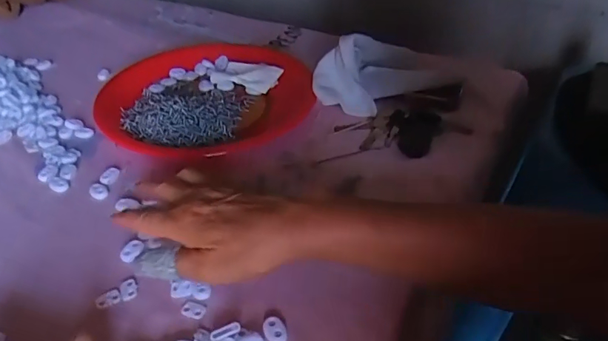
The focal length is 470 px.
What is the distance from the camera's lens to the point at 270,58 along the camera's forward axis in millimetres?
638

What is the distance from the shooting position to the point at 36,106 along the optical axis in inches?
22.62

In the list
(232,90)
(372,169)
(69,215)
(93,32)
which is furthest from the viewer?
(93,32)

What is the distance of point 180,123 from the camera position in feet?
1.695

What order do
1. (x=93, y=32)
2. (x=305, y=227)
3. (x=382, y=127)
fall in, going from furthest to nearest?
(x=93, y=32), (x=382, y=127), (x=305, y=227)

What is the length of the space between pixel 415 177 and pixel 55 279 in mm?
337

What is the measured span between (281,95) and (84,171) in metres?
0.244

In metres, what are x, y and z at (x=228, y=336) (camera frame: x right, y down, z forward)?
(-0.054, 0.118, 0.331)

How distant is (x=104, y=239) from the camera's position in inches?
16.15

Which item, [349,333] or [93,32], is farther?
[93,32]

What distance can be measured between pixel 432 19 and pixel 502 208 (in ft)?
3.577

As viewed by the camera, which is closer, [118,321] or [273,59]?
[118,321]

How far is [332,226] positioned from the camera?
1.060 ft

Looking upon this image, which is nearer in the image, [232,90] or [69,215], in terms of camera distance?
[69,215]

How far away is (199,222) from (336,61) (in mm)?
296

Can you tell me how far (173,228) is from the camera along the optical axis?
1.135 ft

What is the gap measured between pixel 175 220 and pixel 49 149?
25.4 centimetres

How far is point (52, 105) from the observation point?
0.573m

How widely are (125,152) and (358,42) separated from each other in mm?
287

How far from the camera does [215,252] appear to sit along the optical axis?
32.6 centimetres

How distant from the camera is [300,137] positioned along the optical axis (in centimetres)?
52.2

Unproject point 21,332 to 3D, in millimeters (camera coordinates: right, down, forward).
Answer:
(-209, 120, 340)

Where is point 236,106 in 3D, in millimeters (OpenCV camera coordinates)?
(-82, -78, 574)
